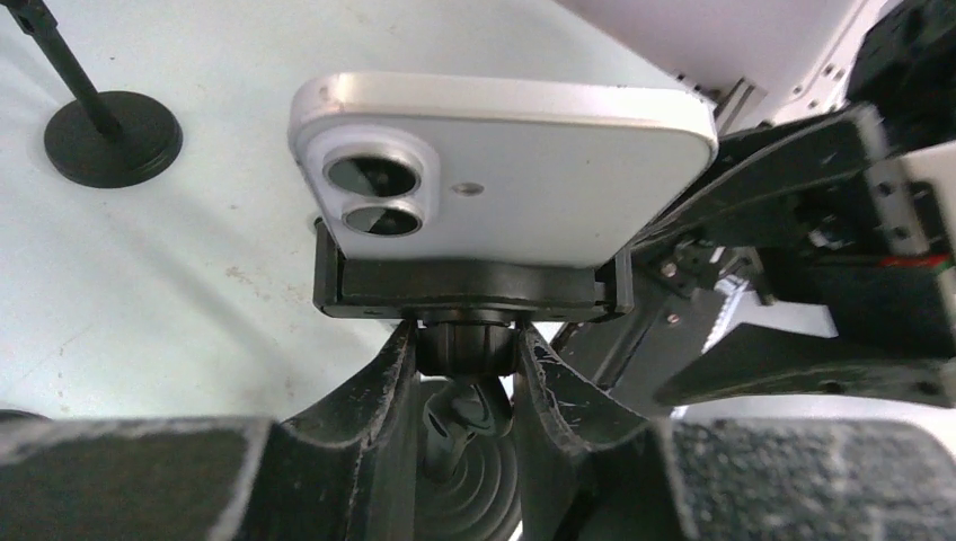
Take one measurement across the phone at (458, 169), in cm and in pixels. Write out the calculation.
Physical size: about 6.8 cm
Edge pixels: (298, 163), (693, 178)
Size in pixels = sqrt((693 - 298)^2 + (178 - 163)^2) = 395 px
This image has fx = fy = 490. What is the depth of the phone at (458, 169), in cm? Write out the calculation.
Distance = focal length * physical size / size in pixels = 490 * 6.8 / 395 = 8.4 cm
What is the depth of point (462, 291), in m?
0.119
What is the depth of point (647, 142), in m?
0.076
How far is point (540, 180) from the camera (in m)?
0.086
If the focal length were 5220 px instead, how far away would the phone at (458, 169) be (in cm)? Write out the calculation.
Distance = focal length * physical size / size in pixels = 5220 * 6.8 / 395 = 89.9 cm
